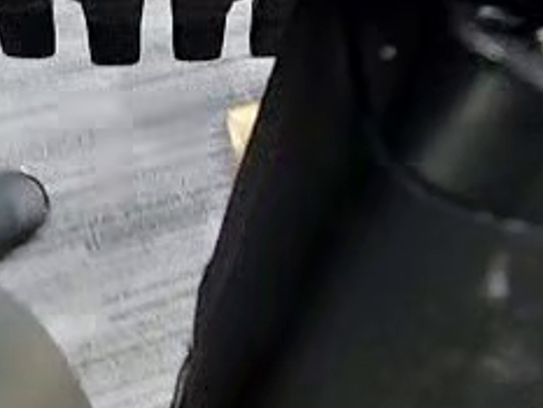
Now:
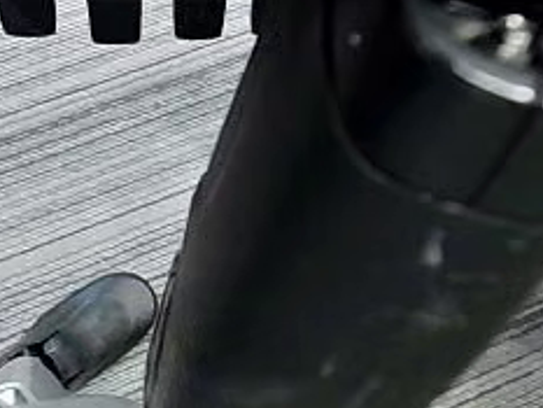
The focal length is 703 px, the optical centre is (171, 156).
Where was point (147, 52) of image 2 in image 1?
out of view
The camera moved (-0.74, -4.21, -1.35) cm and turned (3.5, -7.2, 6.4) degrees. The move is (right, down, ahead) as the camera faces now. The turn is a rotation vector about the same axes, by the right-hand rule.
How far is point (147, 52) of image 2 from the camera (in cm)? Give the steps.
In image 1: out of view, so can't triangulate
Depth by eye ≈ 64.1 cm
